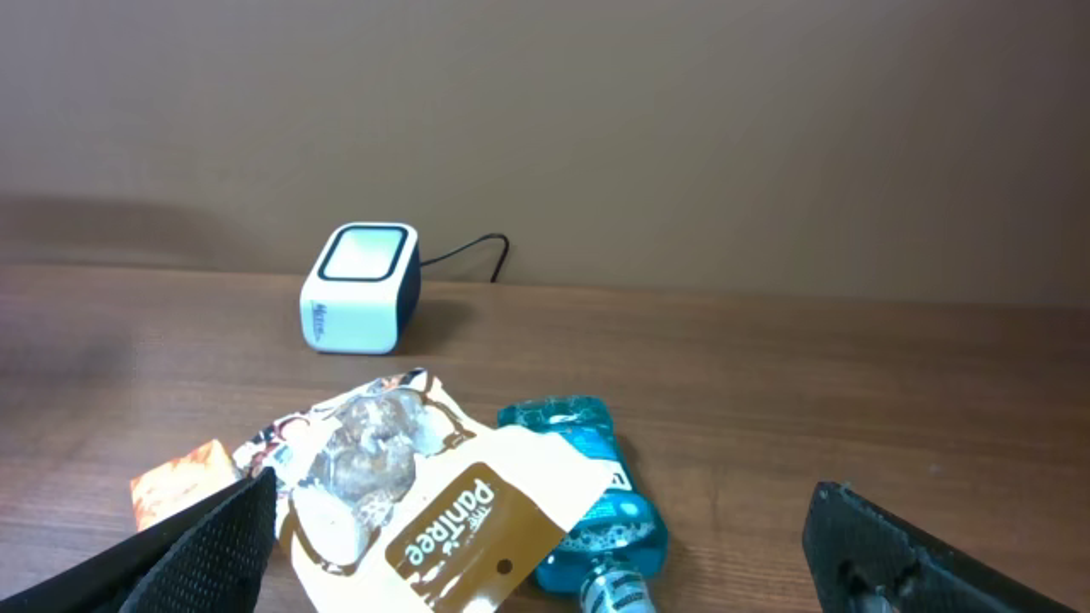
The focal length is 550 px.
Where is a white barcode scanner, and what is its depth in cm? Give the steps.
Position in the image: (361, 288)
Opposite edges: (302, 288), (419, 288)
Size in the image = 419 − 302 = 117 px
Real size ≈ 10.5 cm
Distance = focal length × real size / size in the image = 550 × 10.5 / 117 = 49.4 cm
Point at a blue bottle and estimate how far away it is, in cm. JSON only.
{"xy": [610, 552], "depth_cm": 27.0}
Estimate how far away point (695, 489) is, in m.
0.35
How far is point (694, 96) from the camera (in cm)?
52.7
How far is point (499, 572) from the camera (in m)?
0.27
